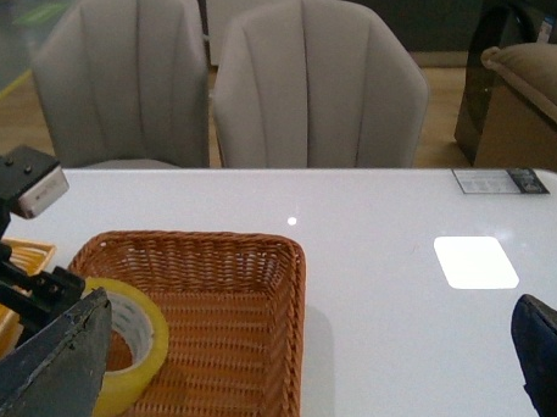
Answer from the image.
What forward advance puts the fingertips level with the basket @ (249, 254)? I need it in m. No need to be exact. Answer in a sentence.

In the gripper's forward direction, the gap from the tips to the basket @ (249, 254) measures 0.36 meters.

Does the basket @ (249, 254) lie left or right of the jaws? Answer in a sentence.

To reach the basket @ (249, 254), the hand has to go left.

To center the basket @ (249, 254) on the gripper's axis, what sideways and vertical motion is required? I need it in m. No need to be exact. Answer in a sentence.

To line the gripper up with the basket @ (249, 254) in its own frame, it should move 0.03 meters to the left and 0.25 meters down.

